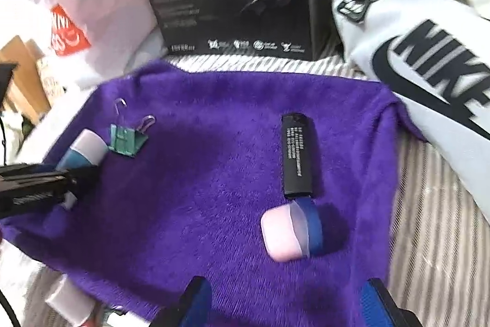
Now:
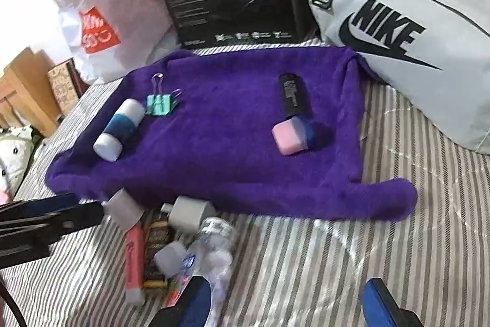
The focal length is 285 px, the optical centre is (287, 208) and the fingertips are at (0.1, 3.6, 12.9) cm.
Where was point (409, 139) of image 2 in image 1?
[451, 242]
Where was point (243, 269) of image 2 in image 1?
out of view
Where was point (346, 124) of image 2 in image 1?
[375, 234]
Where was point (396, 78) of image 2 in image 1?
[448, 146]
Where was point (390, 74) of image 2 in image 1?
[440, 137]
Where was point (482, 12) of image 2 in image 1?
out of view
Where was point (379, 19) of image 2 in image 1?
[438, 55]
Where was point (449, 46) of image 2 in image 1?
out of view
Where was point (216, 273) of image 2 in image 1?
out of view
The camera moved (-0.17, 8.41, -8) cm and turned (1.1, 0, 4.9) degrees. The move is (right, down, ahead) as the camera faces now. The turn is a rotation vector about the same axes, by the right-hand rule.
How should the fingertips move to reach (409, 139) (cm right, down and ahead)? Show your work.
Same point in image 1: (451, 242)
Lens distortion: too large to triangulate
Depth by eye ≈ 25.5 cm
Right of the camera ≈ 11.9 cm
Down from the camera ≈ -6.7 cm
Offset = (right, down, depth) - fingertips = (11.9, -6.7, 25.5) - (0.1, 3.6, 12.9) = (11.8, -10.3, 12.6) cm
If I closed now, would that point be between the fingertips? no
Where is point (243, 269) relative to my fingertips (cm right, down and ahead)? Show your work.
Same point in image 1: out of view, so can't triangulate
Depth by eye ≈ 21.4 cm
Right of the camera = (x - centre x) · depth / focal length = (243 - 287) · 21.4 / 285 = -3.3 cm
Down from the camera = (y - centre y) · depth / focal length = (269 - 208) · 21.4 / 285 = 4.6 cm
Offset = (right, down, depth) - fingertips = (-3.3, 4.6, 21.4) - (0.1, 3.6, 12.9) = (-3.4, 1.0, 8.5) cm
If I closed now, would that point be between the fingertips? no
